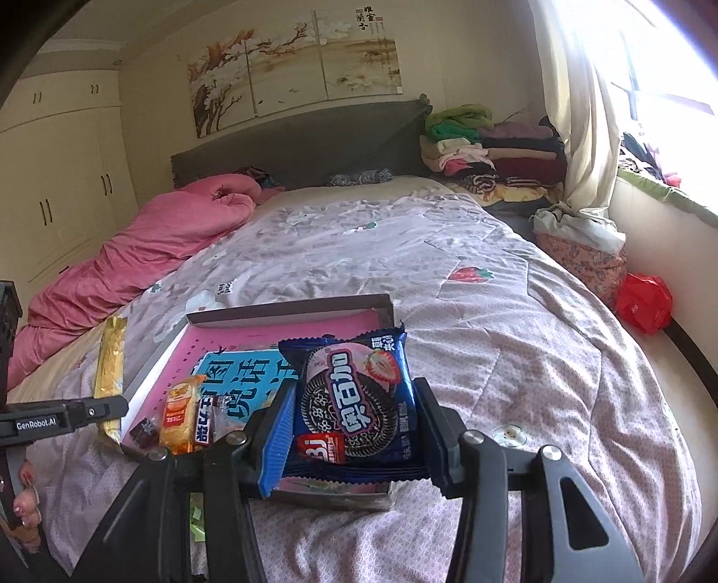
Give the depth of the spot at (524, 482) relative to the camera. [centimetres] About 6.1 centimetres from the camera.
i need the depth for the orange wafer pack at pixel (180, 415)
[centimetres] Roughly 20.9 centimetres.
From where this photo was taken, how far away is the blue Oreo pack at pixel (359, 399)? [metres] Maybe 0.101 metres.
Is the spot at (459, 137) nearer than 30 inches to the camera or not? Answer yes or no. no
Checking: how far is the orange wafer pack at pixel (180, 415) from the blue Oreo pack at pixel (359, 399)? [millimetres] Around 209 millimetres.
